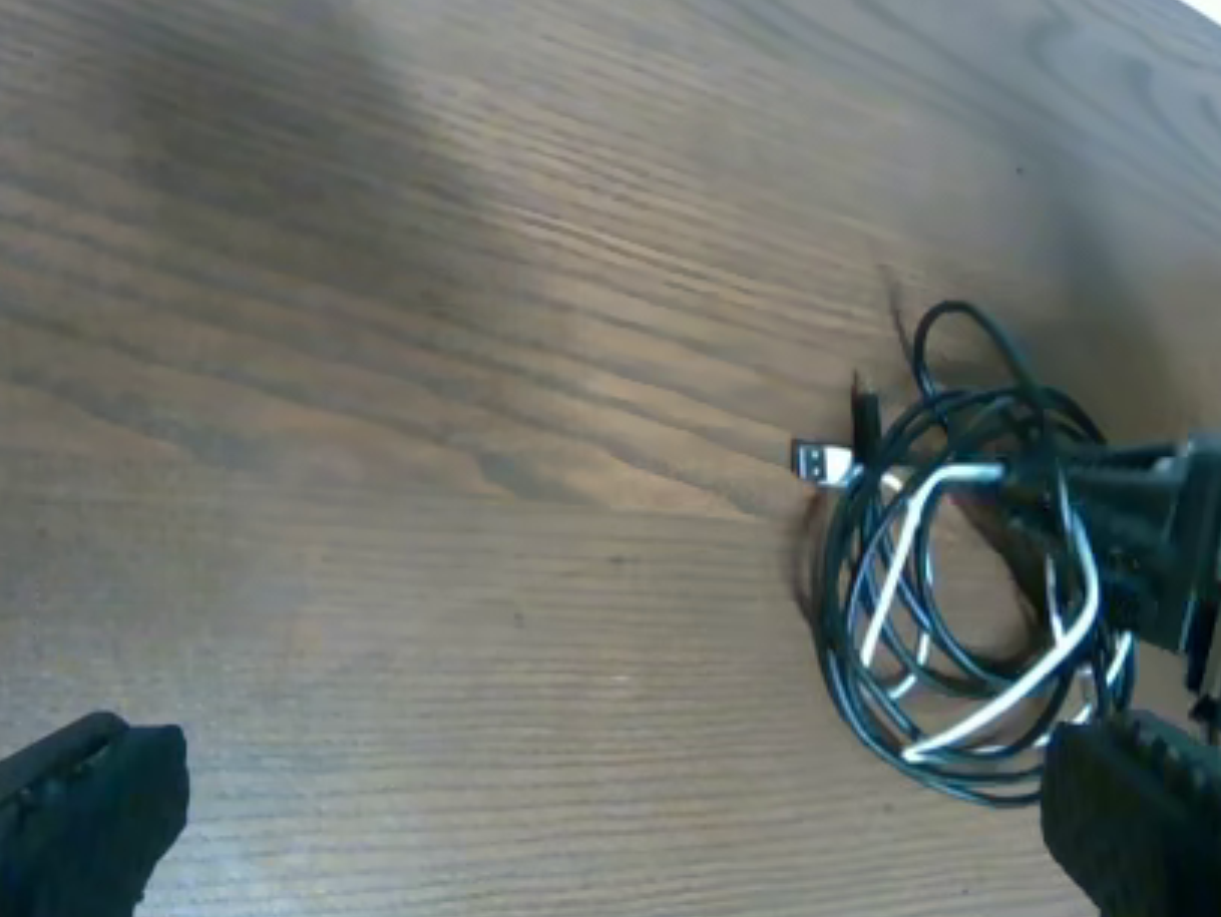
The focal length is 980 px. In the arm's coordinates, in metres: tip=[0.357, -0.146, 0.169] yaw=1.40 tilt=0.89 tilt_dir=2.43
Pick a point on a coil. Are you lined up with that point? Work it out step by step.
Coil: at (972, 602)
Spot straight below the gripper: (222, 720)
Offset right in the image ≈ 0.278 m
Offset up in the image ≈ 0.045 m
Image right, in the arm's axes = (cos(yaw), sin(yaw)) = (cos(1.40), sin(1.40)) = (0.170, 0.985)
Image up, in the arm's axes = (-sin(yaw), cos(yaw)) = (-0.985, 0.170)
Move = offset right × image right + offset up × image up = 0.278 × (0.170, 0.985) + 0.045 × (-0.985, 0.170) = (0.003, 0.281) m
Target = tip + move = (0.357, -0.146) + (0.003, 0.281) = (0.360, 0.135) m
Length of the move = √(0.003² + 0.281²) = 0.281 m
Lined up (within 0.02 m)? 0.281 ≥ 0.02, so no
